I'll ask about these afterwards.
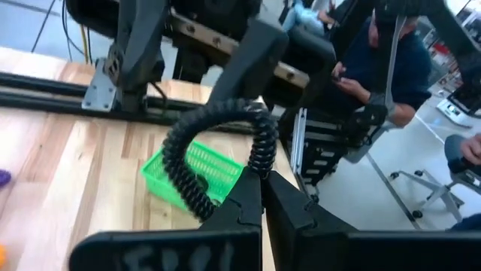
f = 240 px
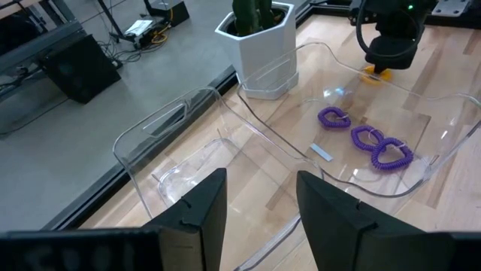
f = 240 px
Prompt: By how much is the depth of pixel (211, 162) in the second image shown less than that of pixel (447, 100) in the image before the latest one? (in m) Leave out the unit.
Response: 2.969

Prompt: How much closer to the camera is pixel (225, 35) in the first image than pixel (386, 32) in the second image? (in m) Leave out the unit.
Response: 0.203

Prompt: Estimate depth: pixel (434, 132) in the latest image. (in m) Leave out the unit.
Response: 0.359

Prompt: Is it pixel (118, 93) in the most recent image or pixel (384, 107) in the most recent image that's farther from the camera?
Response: pixel (118, 93) in the most recent image

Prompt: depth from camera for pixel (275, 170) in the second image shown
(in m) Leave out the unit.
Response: 0.376

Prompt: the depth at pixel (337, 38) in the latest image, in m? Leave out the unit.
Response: 0.579

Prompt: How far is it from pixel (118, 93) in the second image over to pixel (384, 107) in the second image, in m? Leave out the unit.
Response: 2.505

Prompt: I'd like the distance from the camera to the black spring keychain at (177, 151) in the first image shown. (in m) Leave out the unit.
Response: 0.092

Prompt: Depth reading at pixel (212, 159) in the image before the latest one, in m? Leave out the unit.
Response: 0.449

